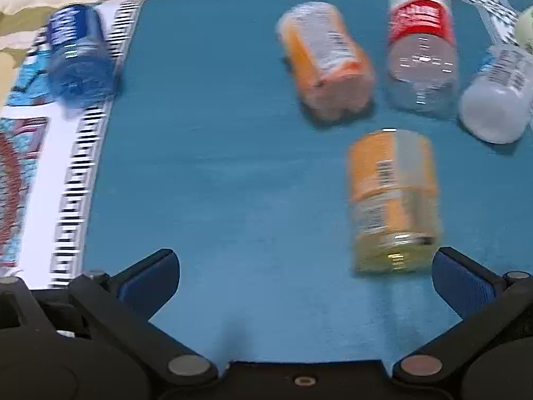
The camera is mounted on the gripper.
Comparing how far the teal cloth and the yellow-labelled cup are from the camera, the nearer is the yellow-labelled cup.
In reality, the yellow-labelled cup is 5.5 centimetres wide.
Lengthwise, the yellow-labelled cup comes in at around 9.4 centimetres.
